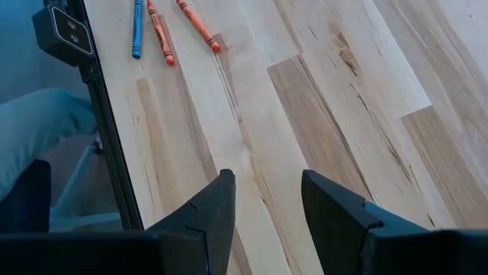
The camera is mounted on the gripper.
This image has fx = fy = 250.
Prompt: Would the gripper have to move left or right to meet the orange-red crayon seen at (197, 23)?
Response: left

Prompt: How far is the orange-red crayon seen at (197, 23) displaced vertically from the end effector's aim, in the end effector frame in millimeters? Just the number. Use signs: + is down.
Response: -79

Prompt: Moving forward 350 millimeters along where it's aimed, does the hand stay short of the orange-red crayon seen at (197, 23)? (yes/no)
Response: no

